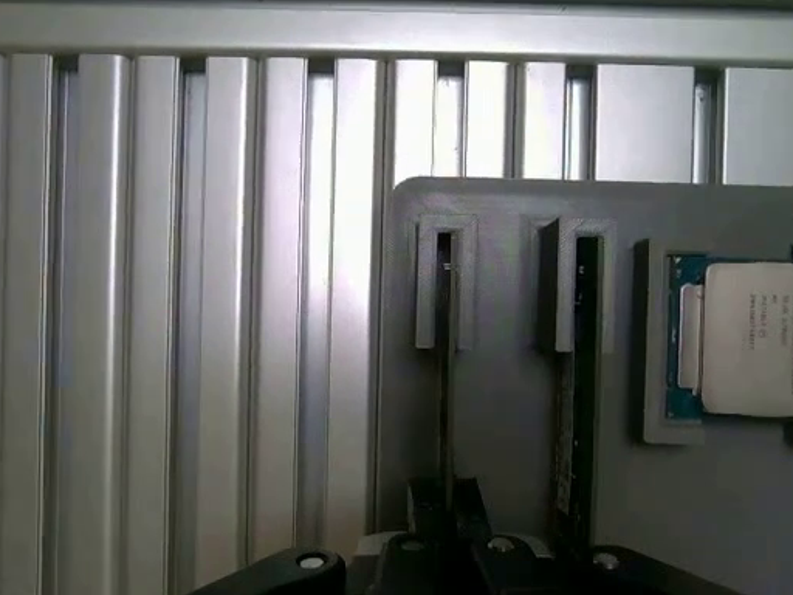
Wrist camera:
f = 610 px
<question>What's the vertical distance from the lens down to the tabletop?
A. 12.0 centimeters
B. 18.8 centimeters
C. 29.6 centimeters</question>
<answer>B</answer>
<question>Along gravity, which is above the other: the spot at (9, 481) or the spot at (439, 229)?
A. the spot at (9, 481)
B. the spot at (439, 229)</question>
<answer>B</answer>
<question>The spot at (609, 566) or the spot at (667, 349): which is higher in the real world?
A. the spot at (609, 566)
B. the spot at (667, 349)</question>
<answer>A</answer>
